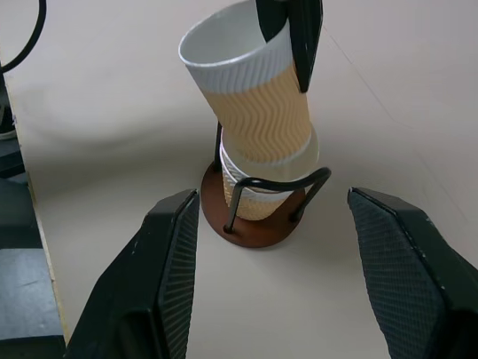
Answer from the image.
Hey, how wide's the tan paper cup @ 245,75? Tell me briefly.
The real-world width of the tan paper cup @ 245,75 is close to 5.1 cm.

What depth does the camera see the tan paper cup @ 245,75 at? Tell me briefly.
The tan paper cup @ 245,75 sits 17.0 cm from the camera.

How long is the tan paper cup @ 245,75? Tell me briefly.
At its longest, the tan paper cup @ 245,75 measures roughly 9.9 cm.

